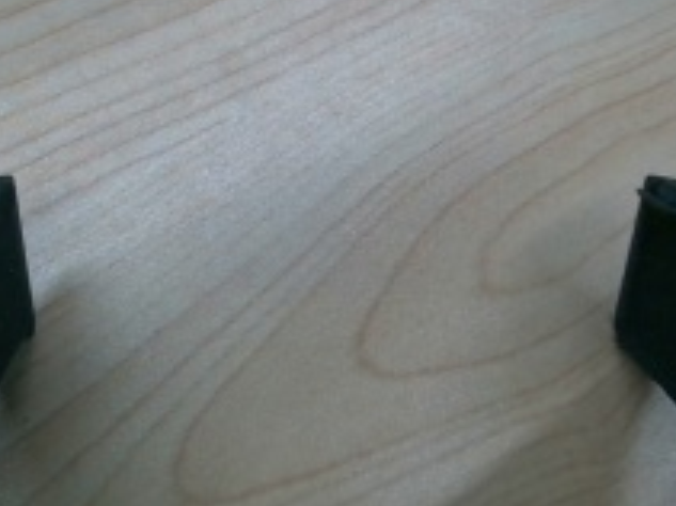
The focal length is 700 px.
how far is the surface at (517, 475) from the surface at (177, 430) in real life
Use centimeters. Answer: About 4.8 centimeters.
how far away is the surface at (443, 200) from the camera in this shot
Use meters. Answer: About 0.115 meters.
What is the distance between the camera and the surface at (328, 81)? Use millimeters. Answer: About 121 millimeters.
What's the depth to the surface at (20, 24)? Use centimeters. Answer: About 12.0 centimeters.
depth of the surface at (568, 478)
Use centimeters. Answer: About 10.1 centimeters.
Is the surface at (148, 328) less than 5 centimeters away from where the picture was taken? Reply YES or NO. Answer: NO.
